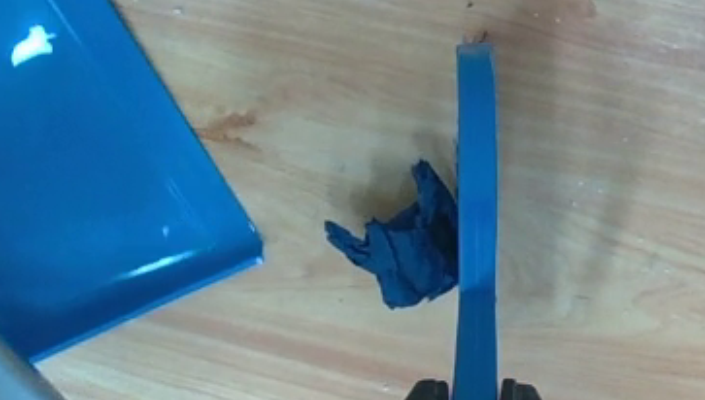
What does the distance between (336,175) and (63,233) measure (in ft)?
0.32

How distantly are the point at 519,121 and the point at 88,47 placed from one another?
0.426ft

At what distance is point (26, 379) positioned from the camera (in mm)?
164

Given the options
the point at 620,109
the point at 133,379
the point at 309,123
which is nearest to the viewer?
the point at 620,109

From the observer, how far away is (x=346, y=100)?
0.26 metres

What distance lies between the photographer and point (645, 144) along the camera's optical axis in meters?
0.24

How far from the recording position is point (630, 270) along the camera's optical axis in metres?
0.26

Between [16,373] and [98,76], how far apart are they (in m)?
0.13

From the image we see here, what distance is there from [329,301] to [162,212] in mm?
62

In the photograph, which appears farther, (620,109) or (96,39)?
(96,39)

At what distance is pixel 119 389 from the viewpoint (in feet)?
1.06

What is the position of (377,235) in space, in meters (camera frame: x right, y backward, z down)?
(0.008, -0.257, 0.011)

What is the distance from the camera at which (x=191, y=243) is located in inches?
11.36

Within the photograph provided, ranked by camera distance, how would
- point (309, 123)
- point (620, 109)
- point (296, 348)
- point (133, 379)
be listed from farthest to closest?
point (133, 379) → point (296, 348) → point (309, 123) → point (620, 109)

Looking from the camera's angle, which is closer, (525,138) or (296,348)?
(525,138)

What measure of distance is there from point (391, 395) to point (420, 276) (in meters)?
0.07

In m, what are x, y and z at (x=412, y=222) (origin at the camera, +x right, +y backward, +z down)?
(0.019, -0.256, 0.007)

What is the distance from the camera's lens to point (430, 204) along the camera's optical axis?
0.824 ft

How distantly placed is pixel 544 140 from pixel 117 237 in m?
0.15

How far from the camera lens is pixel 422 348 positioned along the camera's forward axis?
0.941 feet

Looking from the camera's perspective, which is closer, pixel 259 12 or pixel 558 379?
pixel 259 12

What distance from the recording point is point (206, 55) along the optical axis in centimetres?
26.0

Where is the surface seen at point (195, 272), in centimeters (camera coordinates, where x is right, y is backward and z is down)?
(-5.2, -28.9, 2.5)
